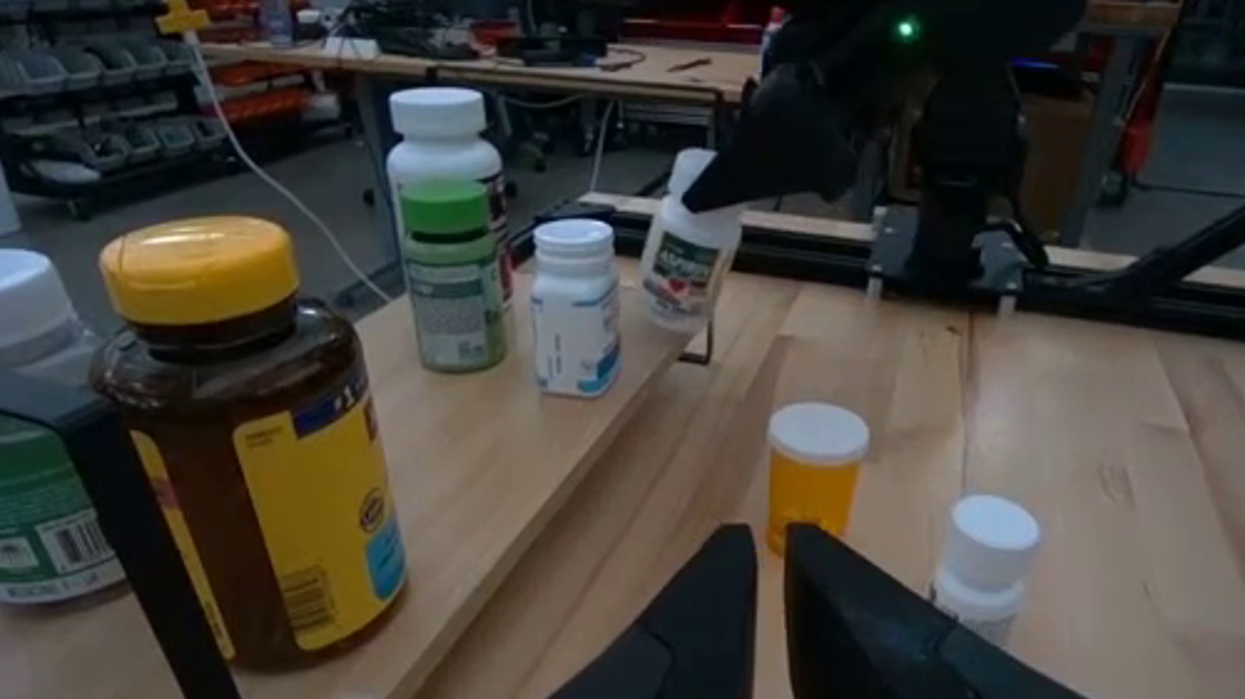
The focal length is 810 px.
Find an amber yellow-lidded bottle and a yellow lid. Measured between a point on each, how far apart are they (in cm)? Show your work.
Amber yellow-lidded bottle: at (230, 371), depth ≈ 21.9 cm
Yellow lid: at (195, 269), depth ≈ 20.8 cm
Gap across the image ≈ 2.6 cm
Depth gap = 21.9 - 20.8 = 1.1 cm
Straight-line distance = √(gap across the image² + depth gap²) = √(2.6² + 1.1²) = 2.8 cm
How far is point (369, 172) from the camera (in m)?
3.648
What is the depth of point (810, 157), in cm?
36.0
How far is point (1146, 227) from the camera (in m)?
2.965
